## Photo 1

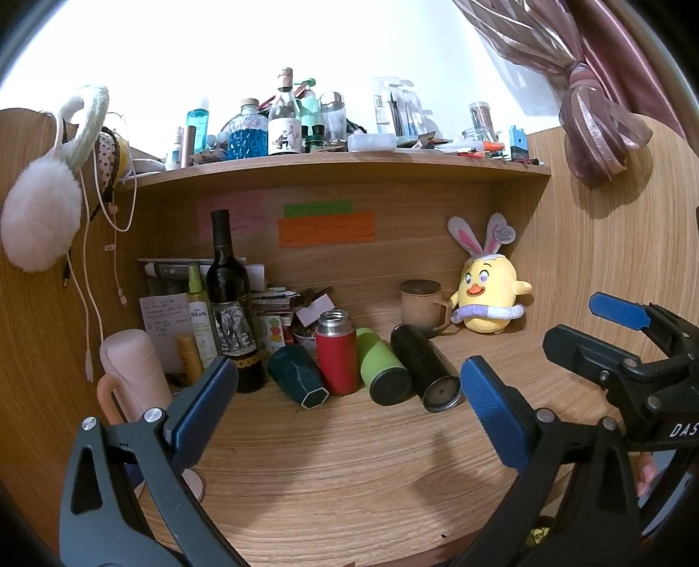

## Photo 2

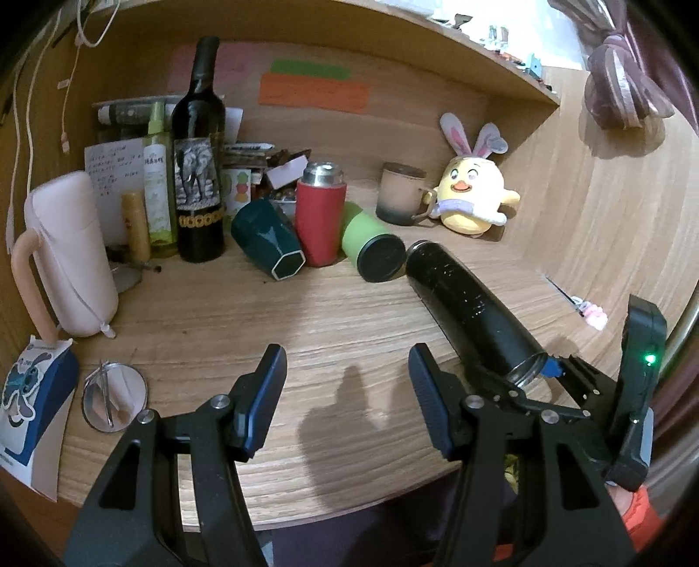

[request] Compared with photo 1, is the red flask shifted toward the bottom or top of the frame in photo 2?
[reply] top
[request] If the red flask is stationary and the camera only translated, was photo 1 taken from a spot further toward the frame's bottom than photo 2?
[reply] no
